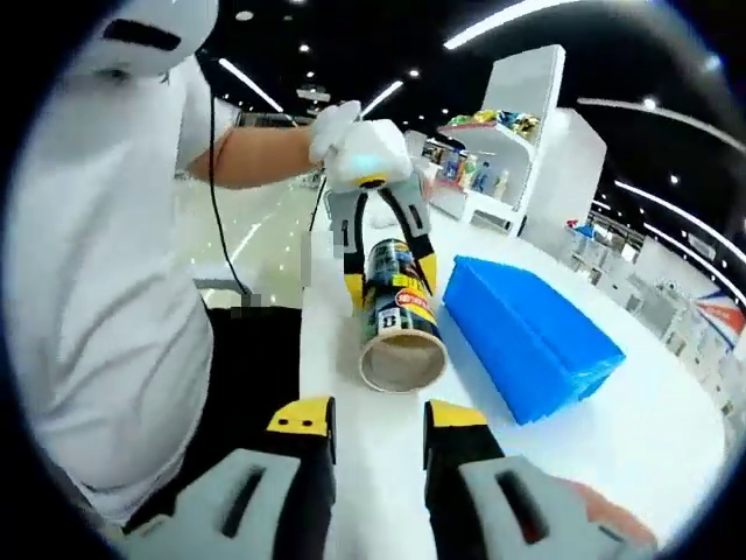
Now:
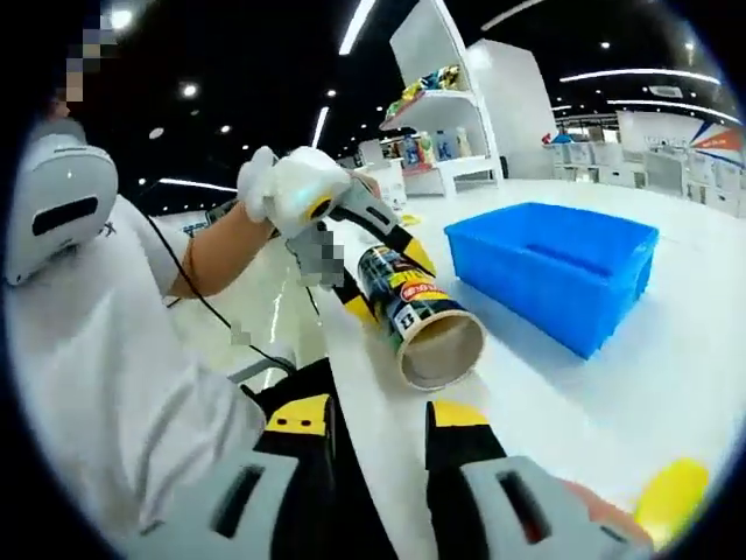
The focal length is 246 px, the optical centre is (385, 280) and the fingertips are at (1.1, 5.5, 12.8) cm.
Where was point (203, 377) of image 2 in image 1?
[176, 272]
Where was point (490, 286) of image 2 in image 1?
[468, 325]
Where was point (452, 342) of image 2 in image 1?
[416, 359]
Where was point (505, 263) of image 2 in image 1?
[493, 313]
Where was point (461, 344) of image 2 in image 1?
[422, 365]
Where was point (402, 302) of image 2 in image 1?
[393, 303]
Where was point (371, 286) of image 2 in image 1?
[374, 272]
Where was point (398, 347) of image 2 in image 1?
[369, 338]
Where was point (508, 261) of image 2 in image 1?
[496, 314]
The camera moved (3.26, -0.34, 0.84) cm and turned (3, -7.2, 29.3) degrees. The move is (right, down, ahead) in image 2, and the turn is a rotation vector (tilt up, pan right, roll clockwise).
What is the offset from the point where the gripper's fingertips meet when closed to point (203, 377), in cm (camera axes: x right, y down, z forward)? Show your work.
Same point in image 1: (176, 272)
Lens distortion: too large to triangulate
Depth by eye ≈ 19.7 cm
Right of the camera ≈ -19.8 cm
Down from the camera ≈ 10.5 cm
From the fingertips = (right, down, depth) - fingertips = (-19.8, 10.5, 19.7) - (1.1, 5.5, 12.8) = (-20.9, 5.0, 6.9) cm
Between the fingers? no
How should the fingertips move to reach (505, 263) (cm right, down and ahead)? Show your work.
Same point in image 1: (493, 313)
Lens distortion: small
Corrected for the turn = (493, 313) rotated by (-3, 7.2, -29.3) degrees = (537, 259)
Parallax in x = 537 - 505 = 32 px
Pixels from centre = 537 - 385 = 152 px
Depth = (focal length · move right - pixels from centre · move ahead) / parallax = (246 · 3.26 - 152 · 0.84) / 32 = (801.96 - 127.68) / 32 = 674.28 / 32 = 21.1 cm
Right of the camera ≈ 11.2 cm
Down from the camera ≈ -1.7 cm
From the fingertips = (right, down, depth) - fingertips = (11.2, -1.7, 21.1) - (1.1, 5.5, 12.8) = (10.1, -7.2, 8.3) cm
Between the fingers? no
